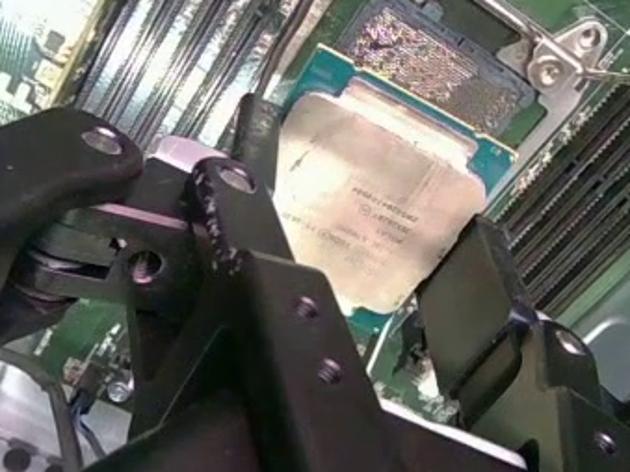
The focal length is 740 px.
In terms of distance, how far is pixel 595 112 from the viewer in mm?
201

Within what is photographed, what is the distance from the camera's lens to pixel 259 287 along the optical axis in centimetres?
8.9

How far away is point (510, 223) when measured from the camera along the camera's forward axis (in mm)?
218

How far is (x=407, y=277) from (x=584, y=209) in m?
0.084

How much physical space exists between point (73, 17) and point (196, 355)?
12.8 centimetres

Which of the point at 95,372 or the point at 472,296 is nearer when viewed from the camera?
the point at 472,296

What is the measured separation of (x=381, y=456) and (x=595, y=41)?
154mm

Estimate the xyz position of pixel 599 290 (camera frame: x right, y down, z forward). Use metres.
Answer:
(0.089, 0.017, 0.231)

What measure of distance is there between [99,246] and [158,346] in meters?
0.017

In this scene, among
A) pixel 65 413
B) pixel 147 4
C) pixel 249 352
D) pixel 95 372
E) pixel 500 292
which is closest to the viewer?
pixel 249 352

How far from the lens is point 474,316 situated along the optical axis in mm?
139

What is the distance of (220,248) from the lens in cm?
9.9

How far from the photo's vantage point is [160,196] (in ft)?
0.373

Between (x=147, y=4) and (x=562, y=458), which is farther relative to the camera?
(x=147, y=4)

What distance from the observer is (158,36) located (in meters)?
0.191

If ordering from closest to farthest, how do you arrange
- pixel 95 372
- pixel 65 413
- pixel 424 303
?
pixel 424 303 < pixel 65 413 < pixel 95 372

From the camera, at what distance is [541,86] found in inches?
7.60

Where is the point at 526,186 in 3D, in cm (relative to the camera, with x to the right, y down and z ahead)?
(6.2, -1.4, 21.4)

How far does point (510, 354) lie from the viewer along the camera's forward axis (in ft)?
0.408

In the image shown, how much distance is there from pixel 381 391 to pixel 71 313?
0.109 m

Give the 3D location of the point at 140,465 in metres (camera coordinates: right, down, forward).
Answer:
(-0.016, 0.021, 0.068)
